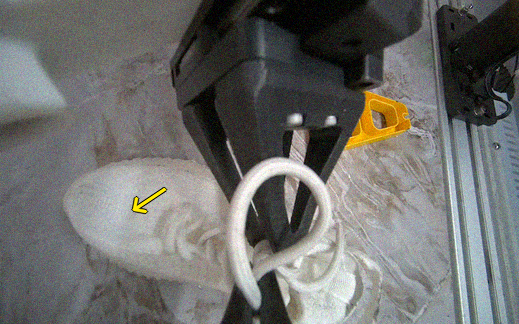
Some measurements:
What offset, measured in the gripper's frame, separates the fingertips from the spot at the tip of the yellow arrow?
3.6 in to the left, then 0.0 in up, then 1.8 in forward

